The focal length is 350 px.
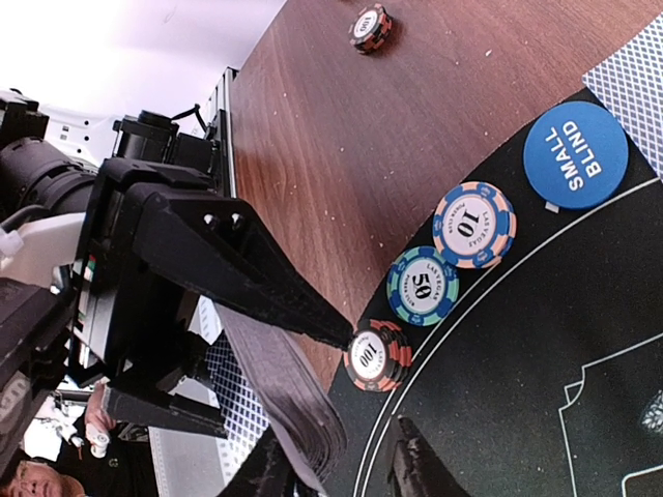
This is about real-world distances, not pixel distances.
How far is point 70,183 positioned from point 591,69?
0.238 meters

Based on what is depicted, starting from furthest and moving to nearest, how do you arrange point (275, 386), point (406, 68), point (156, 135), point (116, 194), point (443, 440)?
point (156, 135) → point (406, 68) → point (443, 440) → point (116, 194) → point (275, 386)

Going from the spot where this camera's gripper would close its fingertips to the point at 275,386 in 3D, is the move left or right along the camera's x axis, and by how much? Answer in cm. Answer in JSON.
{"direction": "left", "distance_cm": 1.7}

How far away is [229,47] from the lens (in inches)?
20.45

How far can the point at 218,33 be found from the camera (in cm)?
49.1

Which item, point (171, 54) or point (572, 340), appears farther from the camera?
point (171, 54)

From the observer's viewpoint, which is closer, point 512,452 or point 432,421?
point 512,452

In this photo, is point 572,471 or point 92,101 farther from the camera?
point 92,101

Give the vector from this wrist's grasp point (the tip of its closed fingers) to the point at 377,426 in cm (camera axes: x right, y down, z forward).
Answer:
(2.2, 4.9, 9.0)

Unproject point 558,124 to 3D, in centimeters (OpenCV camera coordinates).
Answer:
(9.7, -5.3, 12.7)

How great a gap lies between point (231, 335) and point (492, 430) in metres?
0.120

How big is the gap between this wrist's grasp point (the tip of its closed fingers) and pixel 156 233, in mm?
81

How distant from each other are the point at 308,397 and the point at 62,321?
69mm

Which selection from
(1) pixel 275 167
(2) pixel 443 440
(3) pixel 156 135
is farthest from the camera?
(3) pixel 156 135

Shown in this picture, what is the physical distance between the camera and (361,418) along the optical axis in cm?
19.3

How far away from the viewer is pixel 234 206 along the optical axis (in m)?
0.134

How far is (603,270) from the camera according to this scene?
0.109 m

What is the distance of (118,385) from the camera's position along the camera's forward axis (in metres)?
0.111

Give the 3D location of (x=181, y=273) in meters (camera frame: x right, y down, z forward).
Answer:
(-0.048, 0.009, 0.101)

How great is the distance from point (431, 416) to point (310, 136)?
0.771 feet

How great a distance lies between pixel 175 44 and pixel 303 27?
28.2cm

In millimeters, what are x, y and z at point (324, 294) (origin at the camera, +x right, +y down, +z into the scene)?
(-8, 34, 242)

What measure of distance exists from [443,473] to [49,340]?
0.097m

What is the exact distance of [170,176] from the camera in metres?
0.120

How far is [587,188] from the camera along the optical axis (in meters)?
0.115

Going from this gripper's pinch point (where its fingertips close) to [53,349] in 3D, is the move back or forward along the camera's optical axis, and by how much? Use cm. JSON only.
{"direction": "back", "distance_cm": 2.5}

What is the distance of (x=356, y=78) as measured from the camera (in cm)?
25.5
